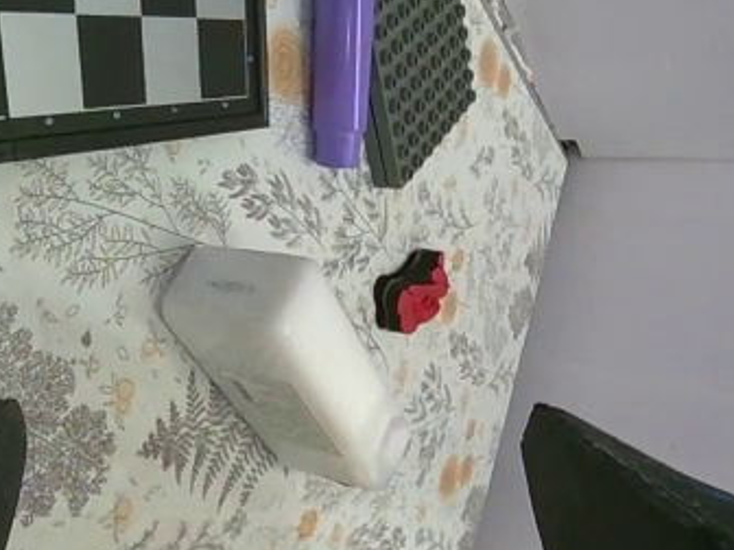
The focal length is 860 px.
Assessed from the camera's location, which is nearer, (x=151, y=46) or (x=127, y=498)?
(x=151, y=46)

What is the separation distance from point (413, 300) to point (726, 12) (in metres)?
0.34

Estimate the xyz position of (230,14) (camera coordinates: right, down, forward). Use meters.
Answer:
(-0.063, -0.120, 0.397)

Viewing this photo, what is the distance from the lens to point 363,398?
1.458 ft

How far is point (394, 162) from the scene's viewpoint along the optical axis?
1.836ft

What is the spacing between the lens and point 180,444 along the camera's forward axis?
431mm

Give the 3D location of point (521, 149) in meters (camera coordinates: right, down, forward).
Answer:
(0.140, -0.115, 0.816)

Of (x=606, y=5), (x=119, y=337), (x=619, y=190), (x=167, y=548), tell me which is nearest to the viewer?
(x=119, y=337)

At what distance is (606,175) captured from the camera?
3.202 feet

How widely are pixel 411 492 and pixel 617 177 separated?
45.8cm

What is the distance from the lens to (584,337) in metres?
0.92

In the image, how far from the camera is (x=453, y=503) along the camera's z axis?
0.78m

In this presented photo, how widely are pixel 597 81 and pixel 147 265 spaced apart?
1.895ft

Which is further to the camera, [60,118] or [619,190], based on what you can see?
[619,190]

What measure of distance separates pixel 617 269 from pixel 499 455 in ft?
0.77

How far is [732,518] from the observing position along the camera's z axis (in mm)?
97

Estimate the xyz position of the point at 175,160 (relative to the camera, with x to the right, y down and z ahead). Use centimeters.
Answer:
(-9.1, -5.5, 40.6)

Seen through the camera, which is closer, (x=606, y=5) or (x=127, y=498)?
(x=127, y=498)

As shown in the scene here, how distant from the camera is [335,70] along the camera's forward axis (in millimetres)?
482

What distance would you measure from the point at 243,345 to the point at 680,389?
60.9cm

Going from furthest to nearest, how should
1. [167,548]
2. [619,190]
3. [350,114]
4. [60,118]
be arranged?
[619,190], [350,114], [167,548], [60,118]

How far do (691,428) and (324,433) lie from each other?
21.46 inches

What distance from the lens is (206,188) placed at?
0.43 m
